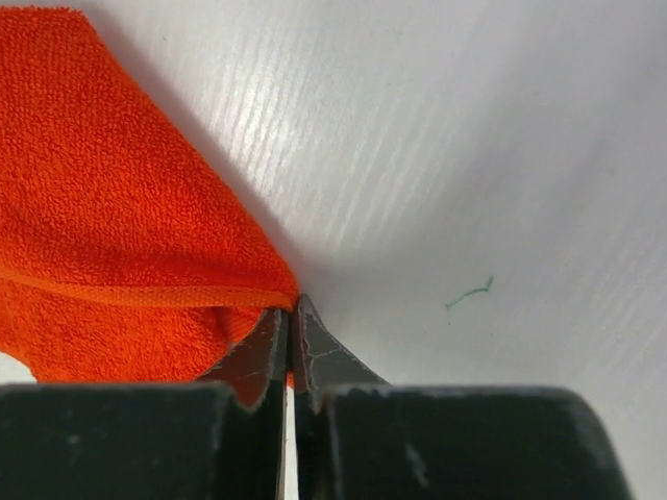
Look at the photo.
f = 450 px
i need the depth for the spot at pixel (213, 88)
Use cm.
about 13.7 centimeters
Give me the depth of the spot at pixel (165, 253). Use cm.
about 14.6 centimeters
How far is the spot at pixel (47, 436) from me, looking through this camera in cm?
about 3.0 centimeters
Please report the distance between the lens and the spot at pixel (545, 169). Use cm.
about 12.7 centimeters
dist the spot at pixel (213, 88) to the spot at pixel (47, 436) in cm?
about 12.5 centimeters
Measure how far the spot at pixel (165, 253) and the spot at pixel (177, 134) are from each other. Use cm.
about 3.9 centimeters
Estimate how far from the lens the spot at pixel (177, 134) is. Use cm.
about 14.1 centimeters
Judging from the image, how far is the spot at pixel (415, 97) from the spot at pixel (545, 169) in cm?
about 4.0 centimeters
